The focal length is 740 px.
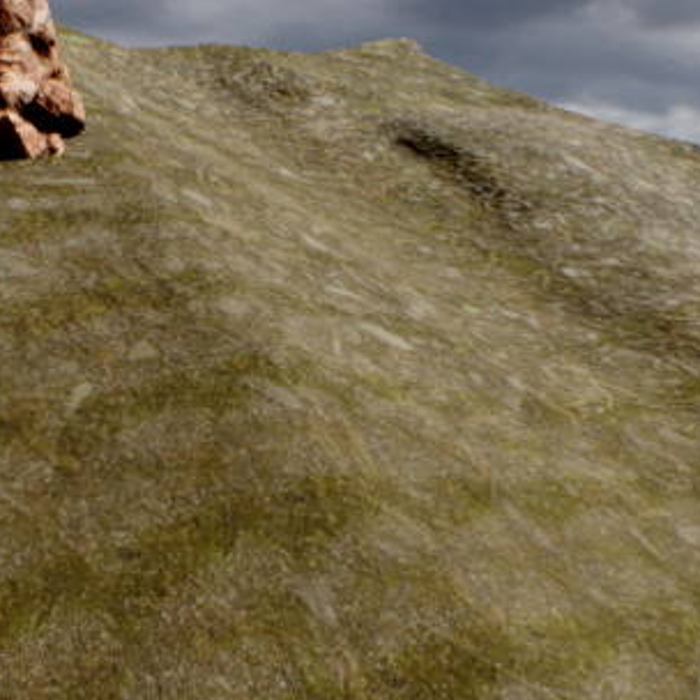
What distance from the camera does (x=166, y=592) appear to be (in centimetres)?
1075

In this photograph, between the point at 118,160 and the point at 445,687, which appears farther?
the point at 118,160

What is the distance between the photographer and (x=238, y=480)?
1267 cm

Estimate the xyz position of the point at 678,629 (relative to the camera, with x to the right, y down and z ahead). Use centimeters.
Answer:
(578, 513, 1491)

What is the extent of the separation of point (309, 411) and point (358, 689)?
17.8 ft

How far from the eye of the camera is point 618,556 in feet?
53.2

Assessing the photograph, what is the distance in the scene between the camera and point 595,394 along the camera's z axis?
23.4 metres

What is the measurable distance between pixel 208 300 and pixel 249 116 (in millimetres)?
25730

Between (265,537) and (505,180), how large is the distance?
95.2ft

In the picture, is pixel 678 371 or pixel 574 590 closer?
pixel 574 590

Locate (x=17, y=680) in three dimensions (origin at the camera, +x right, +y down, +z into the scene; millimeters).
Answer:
(-4492, 4491, 9188)

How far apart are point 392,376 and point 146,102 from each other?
22839 mm

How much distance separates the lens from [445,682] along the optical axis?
11308 mm

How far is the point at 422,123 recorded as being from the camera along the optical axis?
42.7 metres

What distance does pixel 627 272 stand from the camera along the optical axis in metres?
30.9

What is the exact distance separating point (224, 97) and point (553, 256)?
2050 centimetres

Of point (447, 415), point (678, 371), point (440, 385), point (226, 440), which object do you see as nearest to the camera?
point (226, 440)

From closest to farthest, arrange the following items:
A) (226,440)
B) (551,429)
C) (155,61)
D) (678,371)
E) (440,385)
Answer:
(226,440) < (440,385) < (551,429) < (678,371) < (155,61)

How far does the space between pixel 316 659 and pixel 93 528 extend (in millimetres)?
3972

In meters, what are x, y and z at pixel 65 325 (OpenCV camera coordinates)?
(-5.89, -0.51, 14.42)

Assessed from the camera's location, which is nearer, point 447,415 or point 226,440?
point 226,440

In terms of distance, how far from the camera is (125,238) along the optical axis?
56.6 ft

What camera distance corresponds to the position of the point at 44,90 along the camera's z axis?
19536mm
